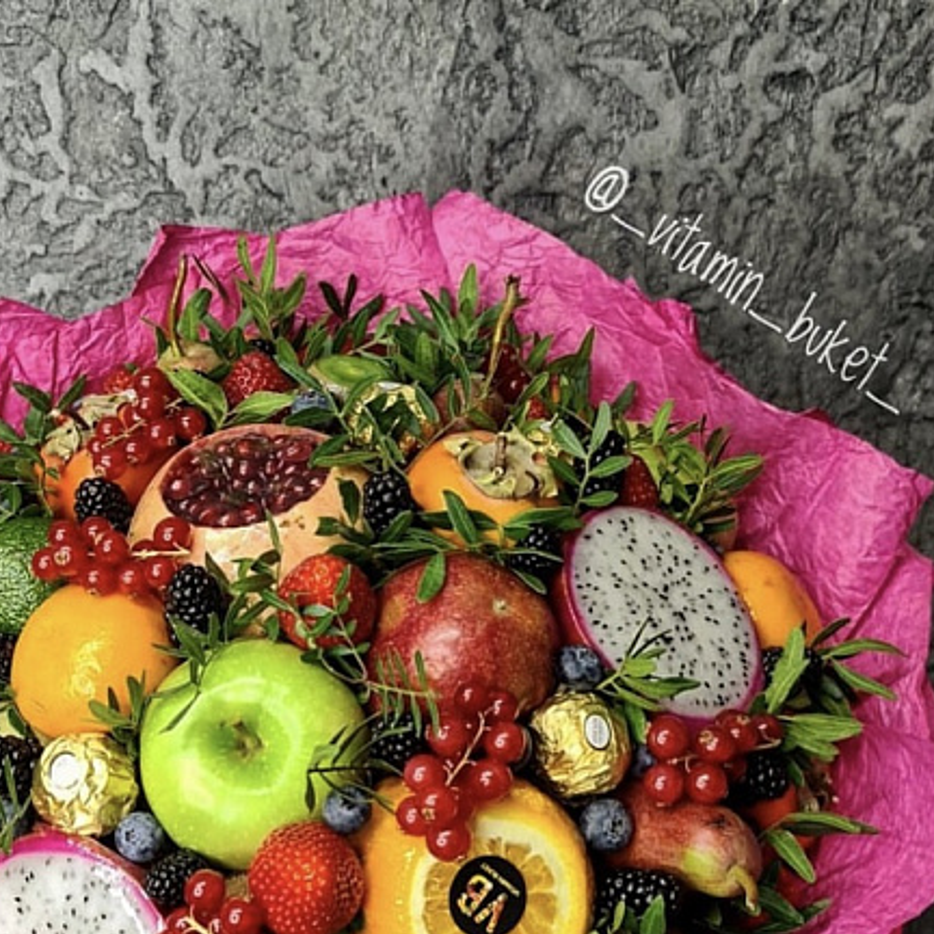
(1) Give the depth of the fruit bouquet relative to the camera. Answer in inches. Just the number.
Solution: 29.1
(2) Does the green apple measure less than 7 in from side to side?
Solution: yep
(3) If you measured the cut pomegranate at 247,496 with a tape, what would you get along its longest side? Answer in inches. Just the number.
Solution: 3.1
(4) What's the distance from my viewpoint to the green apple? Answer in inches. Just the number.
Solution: 29.1
